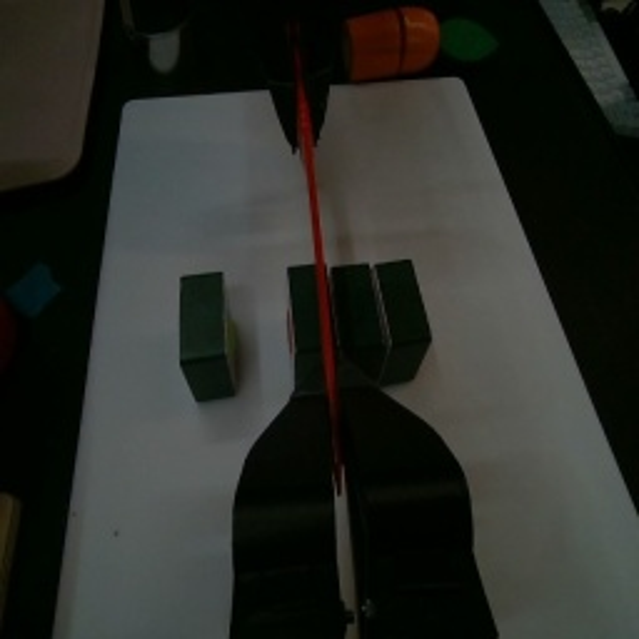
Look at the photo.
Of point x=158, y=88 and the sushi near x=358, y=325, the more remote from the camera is point x=158, y=88.
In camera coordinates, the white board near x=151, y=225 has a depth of 25.0 centimetres.
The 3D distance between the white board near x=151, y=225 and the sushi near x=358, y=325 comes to 15.5 centimetres.
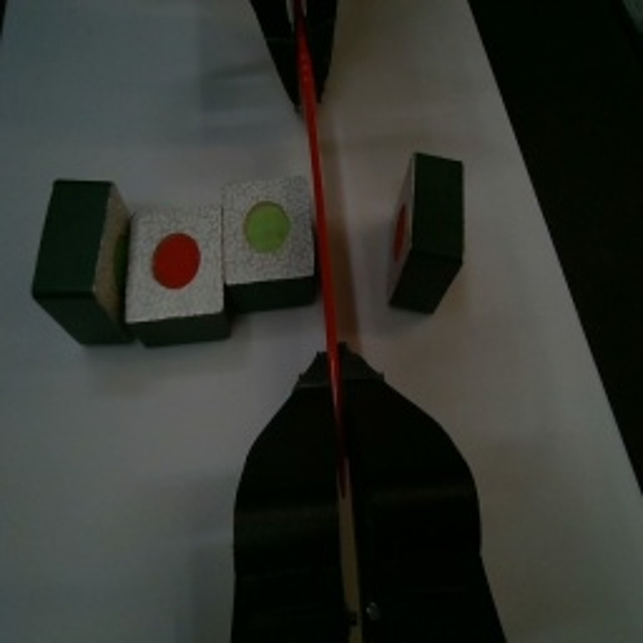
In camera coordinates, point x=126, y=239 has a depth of 14.1 centimetres.
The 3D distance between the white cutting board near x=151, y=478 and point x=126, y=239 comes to 6.5 centimetres.
